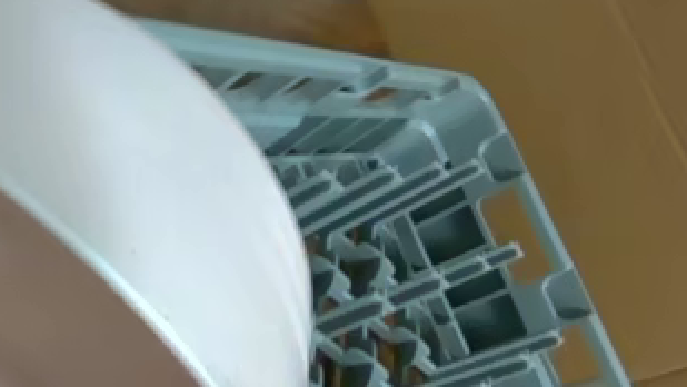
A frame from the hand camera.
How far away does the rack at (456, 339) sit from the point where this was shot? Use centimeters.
49 centimeters.

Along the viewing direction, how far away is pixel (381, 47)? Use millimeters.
650 millimeters.

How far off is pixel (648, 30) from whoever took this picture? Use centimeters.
56 centimeters.

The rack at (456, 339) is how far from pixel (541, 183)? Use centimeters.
18 centimeters.

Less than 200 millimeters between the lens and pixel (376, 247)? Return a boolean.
False

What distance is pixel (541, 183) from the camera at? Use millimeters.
604 millimeters.

